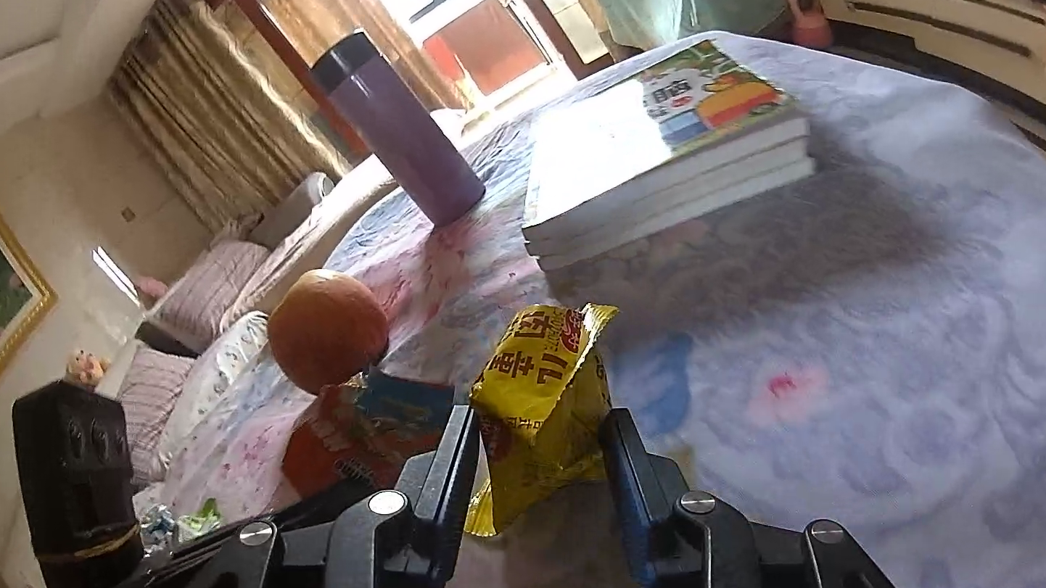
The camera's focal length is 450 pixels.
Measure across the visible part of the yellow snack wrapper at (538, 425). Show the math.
Real size ≈ 5.9 cm
Edge pixels: (533, 505), (546, 304)
Size in pixels = √((546 − 533)² + (505 − 304)²) = 201 px
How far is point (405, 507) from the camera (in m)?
0.076
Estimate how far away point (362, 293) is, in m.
0.264
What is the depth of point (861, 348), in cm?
9.9
